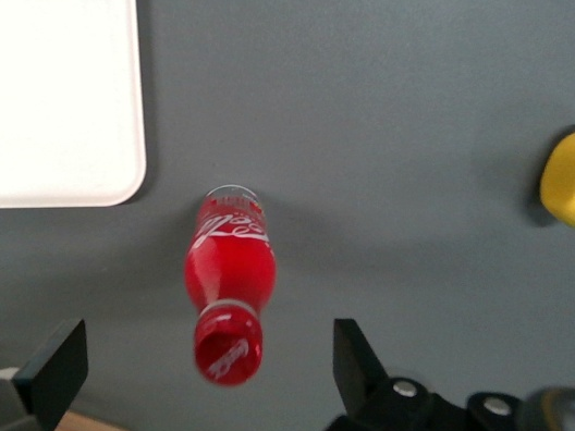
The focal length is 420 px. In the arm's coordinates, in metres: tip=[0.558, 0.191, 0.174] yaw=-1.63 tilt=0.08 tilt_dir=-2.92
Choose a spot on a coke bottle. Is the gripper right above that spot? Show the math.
Coke bottle: pixel (229, 265)
Going straight down, the gripper lands at: (208, 293)
Offset right in the picture ~ 0.010 m
Offset up in the picture ~ 0.003 m
Picture right, in the arm's axes = (cos(yaw), sin(yaw)) = (cos(-1.63), sin(-1.63)) = (-0.059, -0.998)
Picture up, in the arm's axes = (-sin(yaw), cos(yaw)) = (0.998, -0.059)
Move = offset right * picture right + offset up * picture up = 0.010 * (-0.059, -0.998) + 0.003 * (0.998, -0.059) = (0.002, -0.010) m
New position = tip + move = (0.558, 0.191) + (0.002, -0.010) = (0.560, 0.181) m
Length of the move = sqrt(0.002**2 + (-0.010)**2) = 0.010 m
Lined up (within 0.02 m)? 0.010 < 0.02, so yes
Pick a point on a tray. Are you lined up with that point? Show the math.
Tray: pixel (9, 64)
Going straight down, the gripper lands at: (208, 293)
Offset right in the picture ~ -0.149 m
Offset up in the picture ~ 0.111 m
Picture right, in the arm's axes = (cos(yaw), sin(yaw)) = (cos(-1.63), sin(-1.63)) = (-0.059, -0.998)
Picture up, in the arm's axes = (-sin(yaw), cos(yaw)) = (0.998, -0.059)
Move = offset right * picture right + offset up * picture up = -0.149 * (-0.059, -0.998) + 0.111 * (0.998, -0.059) = (0.120, 0.142) m
New position = tip + move = (0.558, 0.191) + (0.120, 0.142) = (0.678, 0.333) m
Length of the move = sqrt(0.120**2 + 0.142**2) = 0.186 m
Lined up (within 0.02 m)? 0.186 >= 0.02, so no
